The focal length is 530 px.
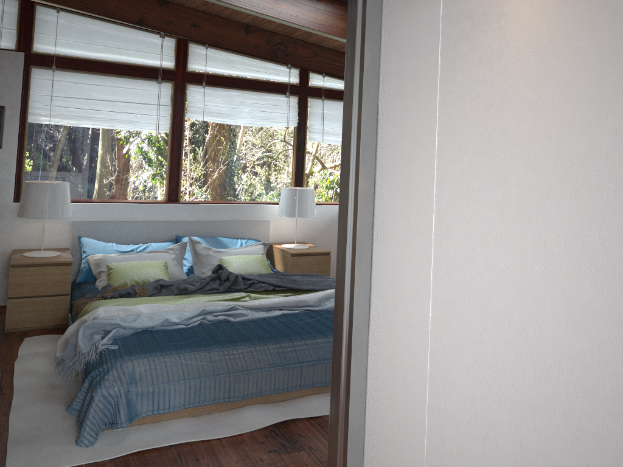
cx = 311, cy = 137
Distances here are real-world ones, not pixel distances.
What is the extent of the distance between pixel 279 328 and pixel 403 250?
7.79 feet

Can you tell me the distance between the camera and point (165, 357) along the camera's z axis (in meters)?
2.81

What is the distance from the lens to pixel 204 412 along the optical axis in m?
2.77

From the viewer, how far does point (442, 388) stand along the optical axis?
1.09 m

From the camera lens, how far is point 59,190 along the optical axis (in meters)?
4.24

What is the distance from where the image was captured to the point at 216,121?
17.8 ft

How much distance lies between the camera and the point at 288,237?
18.5 feet

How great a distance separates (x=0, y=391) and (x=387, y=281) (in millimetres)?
2769

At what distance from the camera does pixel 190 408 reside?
2740 millimetres

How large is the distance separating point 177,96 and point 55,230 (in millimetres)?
1644

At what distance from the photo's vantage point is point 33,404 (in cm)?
275

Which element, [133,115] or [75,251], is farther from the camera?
[133,115]

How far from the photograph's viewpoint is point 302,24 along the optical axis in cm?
439

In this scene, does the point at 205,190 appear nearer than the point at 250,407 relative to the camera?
No

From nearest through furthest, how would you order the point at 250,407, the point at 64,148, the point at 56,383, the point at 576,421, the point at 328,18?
the point at 576,421 < the point at 250,407 < the point at 56,383 < the point at 328,18 < the point at 64,148

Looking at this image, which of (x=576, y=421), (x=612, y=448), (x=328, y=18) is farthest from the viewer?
(x=328, y=18)

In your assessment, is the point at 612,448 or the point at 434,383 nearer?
the point at 612,448

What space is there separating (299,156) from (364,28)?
14.9 feet

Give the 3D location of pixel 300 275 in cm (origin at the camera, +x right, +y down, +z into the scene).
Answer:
(-9, 113, 433)

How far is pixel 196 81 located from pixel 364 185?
4285 millimetres

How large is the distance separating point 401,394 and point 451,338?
0.77 ft

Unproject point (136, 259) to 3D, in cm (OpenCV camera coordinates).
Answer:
(-144, 101, 437)

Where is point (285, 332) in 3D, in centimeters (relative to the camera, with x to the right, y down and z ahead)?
(-16, 121, 327)
